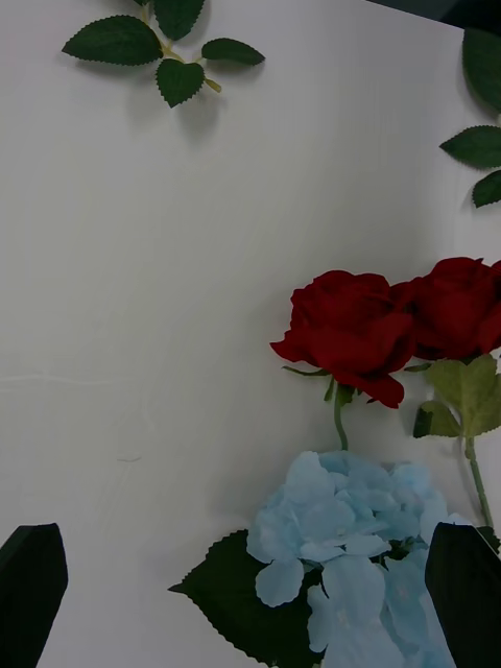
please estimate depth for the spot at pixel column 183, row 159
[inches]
11 in.

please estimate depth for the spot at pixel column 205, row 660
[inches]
11 in.

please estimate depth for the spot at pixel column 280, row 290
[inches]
11 in.

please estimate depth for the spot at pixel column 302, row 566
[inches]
9 in.

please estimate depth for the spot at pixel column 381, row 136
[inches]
12 in.

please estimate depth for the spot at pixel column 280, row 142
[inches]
11 in.

